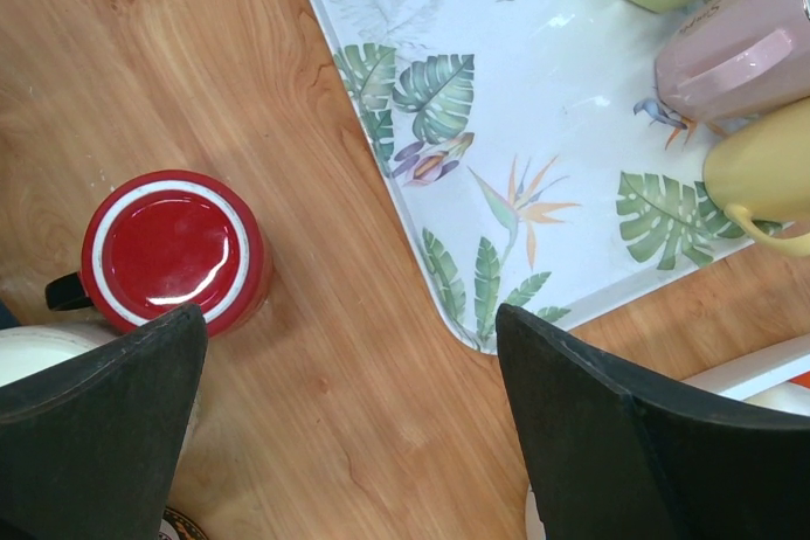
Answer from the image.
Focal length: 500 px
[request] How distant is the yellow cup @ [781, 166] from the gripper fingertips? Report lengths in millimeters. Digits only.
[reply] 314
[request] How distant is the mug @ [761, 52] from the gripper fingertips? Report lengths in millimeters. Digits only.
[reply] 272
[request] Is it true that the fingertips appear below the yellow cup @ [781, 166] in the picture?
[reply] yes
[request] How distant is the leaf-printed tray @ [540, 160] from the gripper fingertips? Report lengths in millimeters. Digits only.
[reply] 251
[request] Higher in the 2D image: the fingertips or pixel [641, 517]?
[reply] the fingertips
